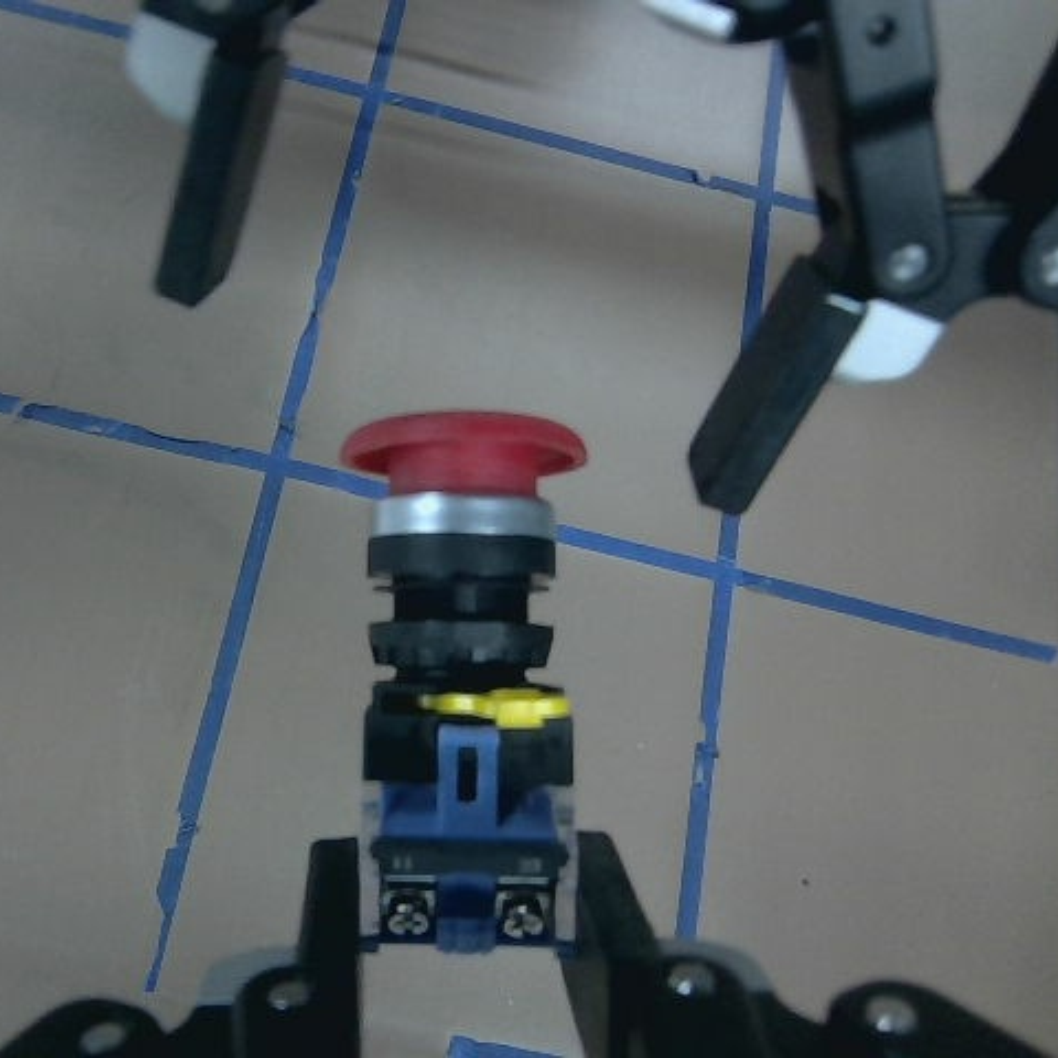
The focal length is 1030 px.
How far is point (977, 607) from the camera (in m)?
0.528
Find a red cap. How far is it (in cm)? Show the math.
Pixel: (472, 452)
Edge pixels: (342, 450), (585, 454)
Size in the image = √((585 - 342)² + (454 - 450)²) = 243 px
Physical size ≈ 3.7 cm
Distance from the camera = focal length · physical size / size in the image = 1030 · 3.7 / 243 = 15.7 cm
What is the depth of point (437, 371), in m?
0.524
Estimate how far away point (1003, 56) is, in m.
0.615
